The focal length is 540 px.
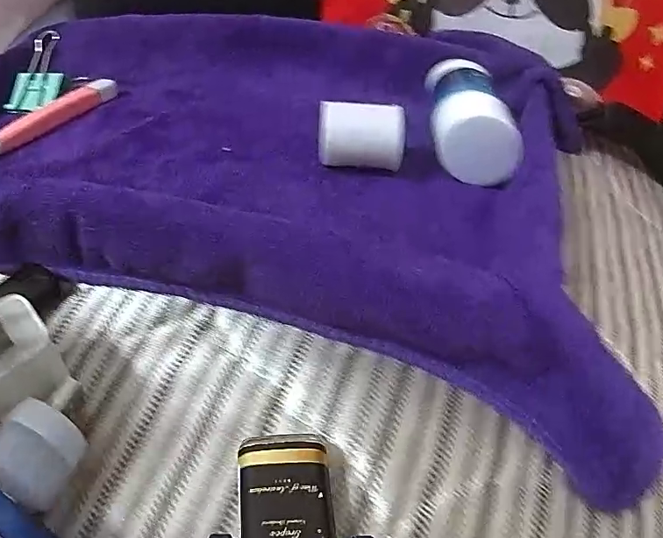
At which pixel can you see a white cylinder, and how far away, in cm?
(361,136), 21.5 cm

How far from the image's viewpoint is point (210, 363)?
0.155 metres

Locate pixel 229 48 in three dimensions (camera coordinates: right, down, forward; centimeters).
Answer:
(-5.9, -14.2, 31.5)

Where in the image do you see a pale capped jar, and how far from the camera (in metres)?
(39, 447), 0.112 metres

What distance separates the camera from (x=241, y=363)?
0.508 feet

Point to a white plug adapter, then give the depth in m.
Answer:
(4, 350), 0.123 m

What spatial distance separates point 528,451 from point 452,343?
38 mm

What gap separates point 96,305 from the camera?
0.171 metres

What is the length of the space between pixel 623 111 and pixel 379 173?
17.1 centimetres

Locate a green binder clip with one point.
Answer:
[35, 88]

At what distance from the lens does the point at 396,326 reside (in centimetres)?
14.5

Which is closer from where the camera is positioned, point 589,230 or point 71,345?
point 71,345

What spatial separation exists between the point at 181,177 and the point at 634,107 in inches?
10.60

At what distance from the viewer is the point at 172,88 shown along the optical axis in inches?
11.67

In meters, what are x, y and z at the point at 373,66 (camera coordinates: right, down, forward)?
(0.025, -0.119, 0.298)

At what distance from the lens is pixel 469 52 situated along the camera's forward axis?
28.1cm

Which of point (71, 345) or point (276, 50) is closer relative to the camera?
point (71, 345)

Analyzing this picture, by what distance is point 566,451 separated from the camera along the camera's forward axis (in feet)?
0.426

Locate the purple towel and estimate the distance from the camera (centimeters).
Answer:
[281, 232], 14.4 centimeters

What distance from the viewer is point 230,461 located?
131 millimetres

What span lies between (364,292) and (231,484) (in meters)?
0.061

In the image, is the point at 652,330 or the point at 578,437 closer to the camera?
the point at 578,437
